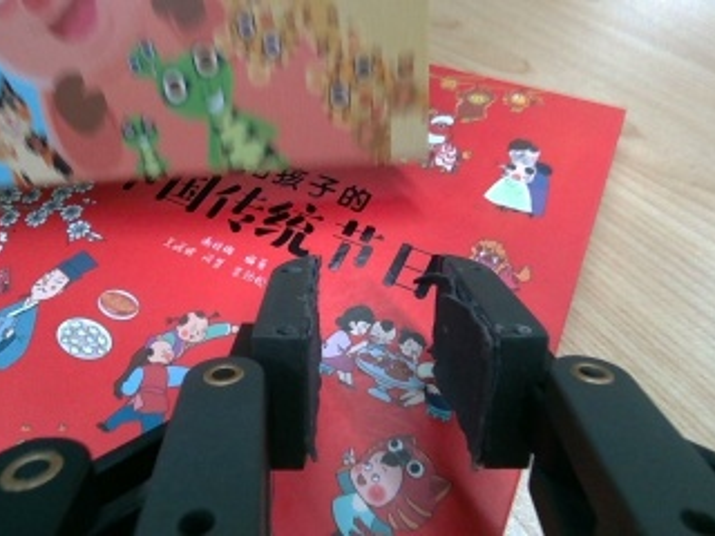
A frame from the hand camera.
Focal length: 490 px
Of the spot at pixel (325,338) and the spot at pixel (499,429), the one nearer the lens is the spot at pixel (499,429).
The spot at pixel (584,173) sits 150 millimetres from the camera.
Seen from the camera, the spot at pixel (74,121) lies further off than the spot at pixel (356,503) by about 30 millimetres.
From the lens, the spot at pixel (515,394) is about 73 millimetres away.
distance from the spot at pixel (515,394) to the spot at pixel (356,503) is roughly 48 millimetres
